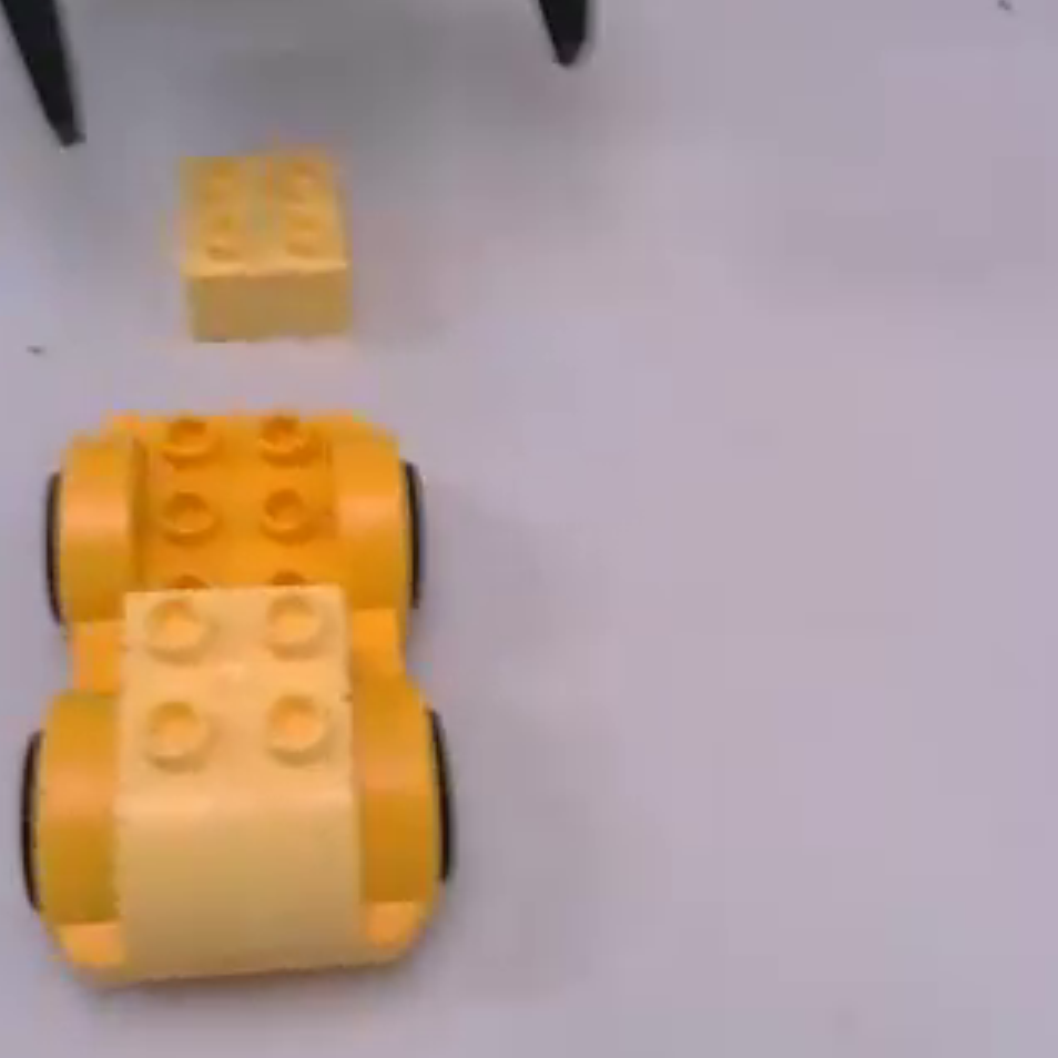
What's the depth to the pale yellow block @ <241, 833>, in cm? 17.1 cm
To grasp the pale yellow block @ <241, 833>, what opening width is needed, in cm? 3.1 cm
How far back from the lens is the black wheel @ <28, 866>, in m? 0.184 m
